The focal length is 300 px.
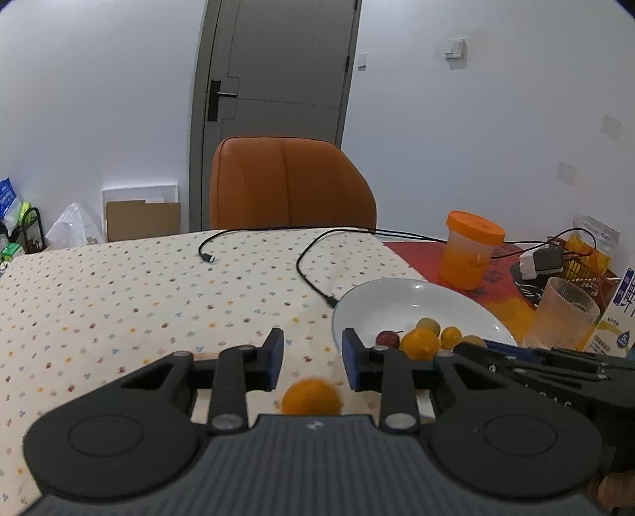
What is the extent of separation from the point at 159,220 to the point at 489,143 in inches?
62.50

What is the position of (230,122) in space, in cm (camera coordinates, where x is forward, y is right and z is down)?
(142.1, -45.5, -76.9)

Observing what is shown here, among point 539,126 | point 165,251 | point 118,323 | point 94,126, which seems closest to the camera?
point 118,323

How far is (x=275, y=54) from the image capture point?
131.1 cm

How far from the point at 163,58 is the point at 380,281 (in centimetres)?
159.7

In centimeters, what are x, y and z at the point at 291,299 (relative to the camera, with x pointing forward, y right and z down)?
(35.3, -2.7, 4.1)

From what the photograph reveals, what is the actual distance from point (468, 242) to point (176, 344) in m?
0.414

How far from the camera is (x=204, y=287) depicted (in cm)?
34.8

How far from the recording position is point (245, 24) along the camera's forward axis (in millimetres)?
1160

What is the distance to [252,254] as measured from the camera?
0.442 m

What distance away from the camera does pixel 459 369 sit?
0.085m

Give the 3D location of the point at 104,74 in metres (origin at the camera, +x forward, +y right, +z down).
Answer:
(1.007, -1.106, -1.002)

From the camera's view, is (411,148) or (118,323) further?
(411,148)

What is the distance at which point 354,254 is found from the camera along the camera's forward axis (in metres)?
0.492

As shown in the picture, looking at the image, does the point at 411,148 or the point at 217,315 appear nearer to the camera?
the point at 217,315

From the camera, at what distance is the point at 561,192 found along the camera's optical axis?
57.2 centimetres

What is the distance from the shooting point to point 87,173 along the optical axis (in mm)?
1217

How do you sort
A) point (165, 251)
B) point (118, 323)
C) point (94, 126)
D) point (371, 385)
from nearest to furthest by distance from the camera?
point (371, 385) → point (118, 323) → point (165, 251) → point (94, 126)

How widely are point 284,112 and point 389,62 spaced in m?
0.645

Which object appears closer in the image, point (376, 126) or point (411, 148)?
point (411, 148)

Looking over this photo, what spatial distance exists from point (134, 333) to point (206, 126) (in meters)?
1.443

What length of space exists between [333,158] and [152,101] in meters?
1.166

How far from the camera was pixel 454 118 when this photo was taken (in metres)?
0.901
